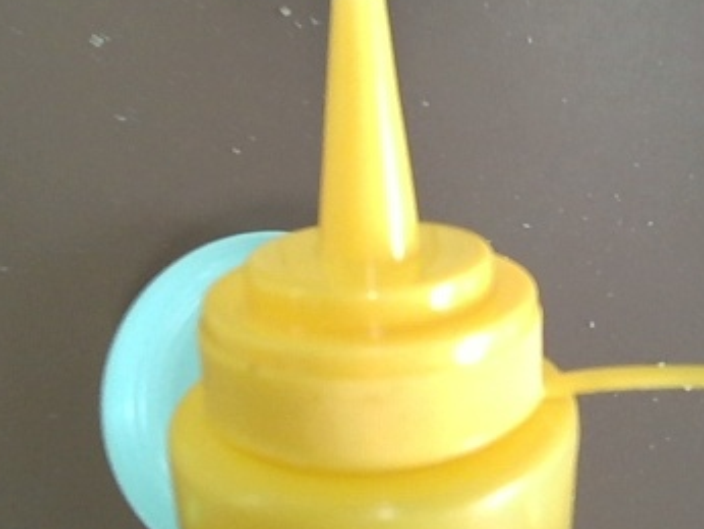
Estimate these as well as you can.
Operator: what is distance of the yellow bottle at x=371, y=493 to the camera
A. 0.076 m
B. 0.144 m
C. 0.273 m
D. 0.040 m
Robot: A
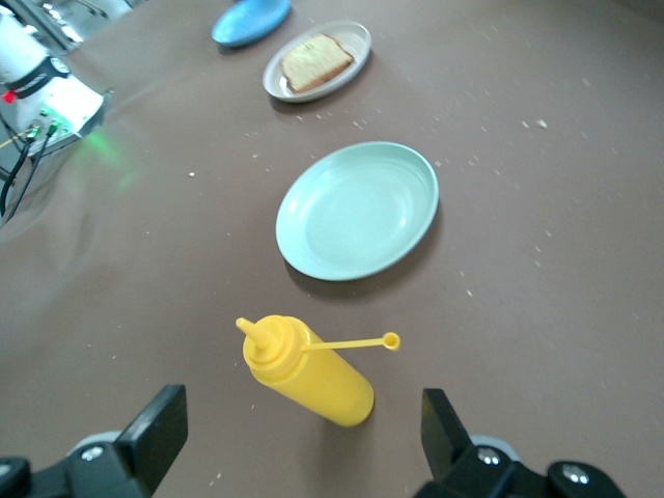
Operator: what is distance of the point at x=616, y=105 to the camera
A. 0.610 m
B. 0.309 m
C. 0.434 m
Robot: C
